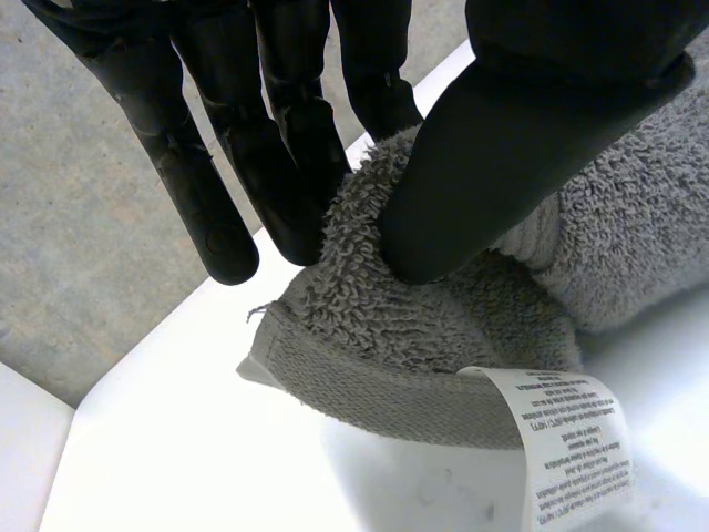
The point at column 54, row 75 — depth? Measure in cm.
55.3 cm
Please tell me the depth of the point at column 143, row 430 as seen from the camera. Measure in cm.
44.7 cm
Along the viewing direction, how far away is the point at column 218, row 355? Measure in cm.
47.3 cm
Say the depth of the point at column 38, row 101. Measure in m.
0.551 m
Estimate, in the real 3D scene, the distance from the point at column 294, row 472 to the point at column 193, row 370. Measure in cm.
24.3 cm
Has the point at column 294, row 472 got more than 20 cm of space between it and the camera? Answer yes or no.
yes
